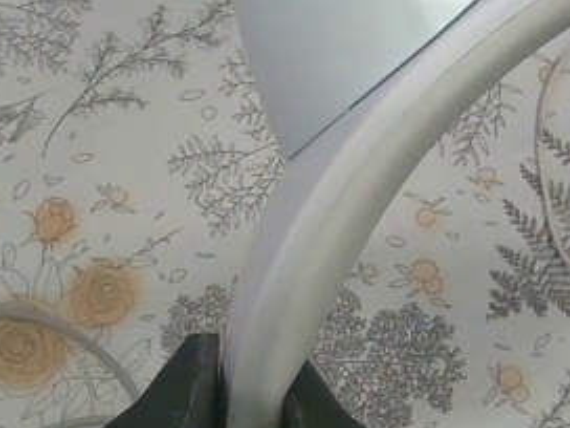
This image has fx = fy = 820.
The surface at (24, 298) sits 353 millimetres from the camera.
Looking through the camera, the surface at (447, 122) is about 106 millimetres away.
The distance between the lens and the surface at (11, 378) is 347 millimetres.
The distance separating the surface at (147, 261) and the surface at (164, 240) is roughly 12 millimetres.
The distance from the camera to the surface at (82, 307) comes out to 354 millimetres.
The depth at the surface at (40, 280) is 354 millimetres.
